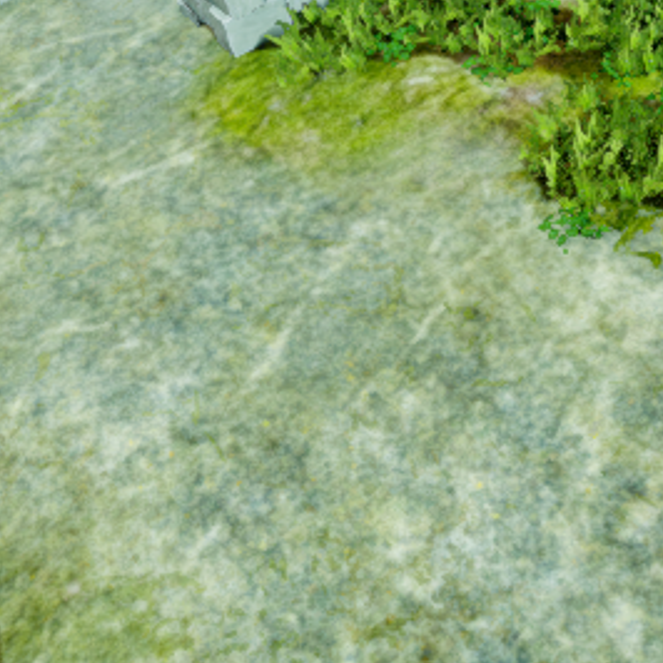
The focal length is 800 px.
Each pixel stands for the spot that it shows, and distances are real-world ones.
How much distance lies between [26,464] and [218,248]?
2695 millimetres

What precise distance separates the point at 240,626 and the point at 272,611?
0.81 feet

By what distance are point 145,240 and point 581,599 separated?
18.0ft

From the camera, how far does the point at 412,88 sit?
8.82 meters

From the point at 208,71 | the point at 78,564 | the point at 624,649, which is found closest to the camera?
the point at 624,649

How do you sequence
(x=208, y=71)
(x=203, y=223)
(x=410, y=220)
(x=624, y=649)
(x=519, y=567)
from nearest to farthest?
(x=624, y=649) → (x=519, y=567) → (x=410, y=220) → (x=203, y=223) → (x=208, y=71)

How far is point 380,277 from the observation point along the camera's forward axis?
7.52 meters

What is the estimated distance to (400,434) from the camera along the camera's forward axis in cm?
642

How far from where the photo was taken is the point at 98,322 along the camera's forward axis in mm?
7804

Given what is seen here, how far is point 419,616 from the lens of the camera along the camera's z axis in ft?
18.0

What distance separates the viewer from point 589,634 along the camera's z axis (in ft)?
16.8

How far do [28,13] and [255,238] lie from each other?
19.9ft

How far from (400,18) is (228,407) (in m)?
5.23

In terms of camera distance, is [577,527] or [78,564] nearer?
[577,527]

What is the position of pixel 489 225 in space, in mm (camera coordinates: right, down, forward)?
(1540, -1004, 7523)

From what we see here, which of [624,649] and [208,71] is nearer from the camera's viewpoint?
[624,649]

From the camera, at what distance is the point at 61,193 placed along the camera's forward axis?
9.11m

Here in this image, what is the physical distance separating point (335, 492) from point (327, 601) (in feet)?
2.83

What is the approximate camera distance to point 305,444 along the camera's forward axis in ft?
21.4

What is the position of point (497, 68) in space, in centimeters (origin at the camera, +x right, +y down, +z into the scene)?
(179, -277, 837)

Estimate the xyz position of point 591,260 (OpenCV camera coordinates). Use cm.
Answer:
(232, -62, 687)

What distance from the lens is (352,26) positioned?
31.2 feet

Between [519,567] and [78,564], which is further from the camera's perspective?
[78,564]
